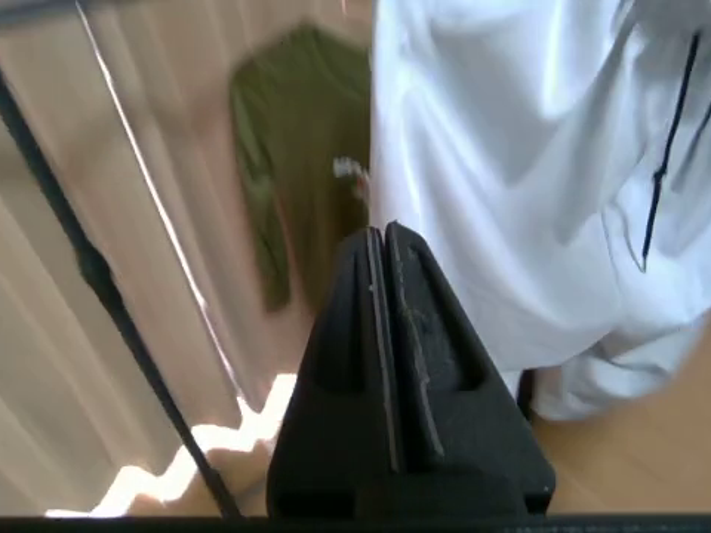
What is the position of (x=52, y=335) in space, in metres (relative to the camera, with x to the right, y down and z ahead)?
(-0.588, 0.134, 0.917)

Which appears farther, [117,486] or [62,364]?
[117,486]

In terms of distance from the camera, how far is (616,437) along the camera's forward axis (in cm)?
122.9

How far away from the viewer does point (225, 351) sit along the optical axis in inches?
46.53

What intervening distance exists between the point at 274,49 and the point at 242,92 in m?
0.098

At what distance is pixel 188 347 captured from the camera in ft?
3.698

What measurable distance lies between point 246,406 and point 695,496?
1.102 meters

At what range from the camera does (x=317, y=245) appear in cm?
90.2

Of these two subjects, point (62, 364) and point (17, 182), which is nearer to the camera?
point (17, 182)

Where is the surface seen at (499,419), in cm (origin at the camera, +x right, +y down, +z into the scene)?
(2.4, 2.6, 8.3)

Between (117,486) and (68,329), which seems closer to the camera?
(68,329)

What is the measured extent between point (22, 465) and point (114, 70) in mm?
887

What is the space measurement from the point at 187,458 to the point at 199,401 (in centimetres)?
17.6

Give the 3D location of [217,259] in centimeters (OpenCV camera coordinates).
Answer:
(-29.8, -1.4, 102.6)

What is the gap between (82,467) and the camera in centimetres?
112.1

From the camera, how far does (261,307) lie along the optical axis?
47.35 inches

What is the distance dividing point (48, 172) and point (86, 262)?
0.396ft

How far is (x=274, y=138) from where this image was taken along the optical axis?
2.591ft

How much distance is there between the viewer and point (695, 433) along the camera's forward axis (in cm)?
123.3

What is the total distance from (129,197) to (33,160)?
0.360 m

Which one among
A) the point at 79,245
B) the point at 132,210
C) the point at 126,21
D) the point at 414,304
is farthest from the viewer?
the point at 132,210

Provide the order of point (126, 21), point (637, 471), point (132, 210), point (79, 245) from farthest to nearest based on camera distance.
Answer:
point (637, 471) → point (132, 210) → point (126, 21) → point (79, 245)

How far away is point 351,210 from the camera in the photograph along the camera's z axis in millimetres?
829
